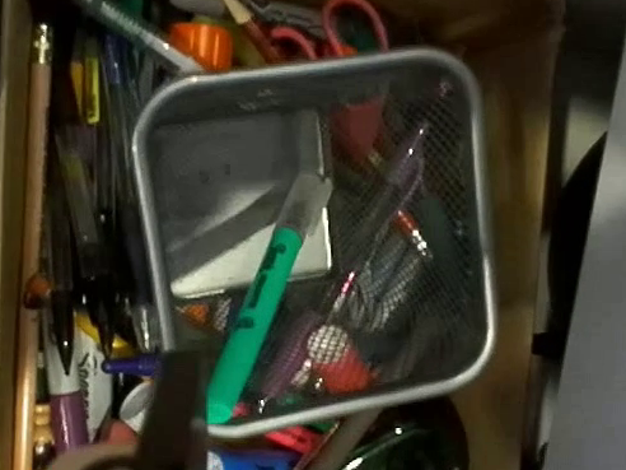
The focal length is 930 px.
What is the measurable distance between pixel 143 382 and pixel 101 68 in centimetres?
12.8

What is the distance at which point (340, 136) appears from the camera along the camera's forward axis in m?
0.384

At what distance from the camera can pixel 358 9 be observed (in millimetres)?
396

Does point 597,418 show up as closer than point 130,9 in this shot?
Yes

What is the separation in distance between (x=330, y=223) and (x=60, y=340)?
116 millimetres

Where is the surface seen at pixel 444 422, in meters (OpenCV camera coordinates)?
(0.057, 0.081, 0.403)

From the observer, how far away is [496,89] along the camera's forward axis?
0.392 meters

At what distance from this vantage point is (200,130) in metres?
0.347

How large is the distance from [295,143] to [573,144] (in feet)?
0.381

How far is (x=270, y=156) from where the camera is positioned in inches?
14.05

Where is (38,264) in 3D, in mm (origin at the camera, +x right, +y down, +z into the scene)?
(-107, 11, 361)

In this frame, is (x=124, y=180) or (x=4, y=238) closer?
(x=4, y=238)

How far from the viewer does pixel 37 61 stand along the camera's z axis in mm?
361

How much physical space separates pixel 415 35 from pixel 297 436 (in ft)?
0.592

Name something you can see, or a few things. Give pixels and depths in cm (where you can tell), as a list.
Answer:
- green sharpie (262, 308): 34.9 cm
- wire mesh basket (486, 297)

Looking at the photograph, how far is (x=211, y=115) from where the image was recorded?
0.334 m

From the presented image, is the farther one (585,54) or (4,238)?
(585,54)

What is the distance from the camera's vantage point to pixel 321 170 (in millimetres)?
364
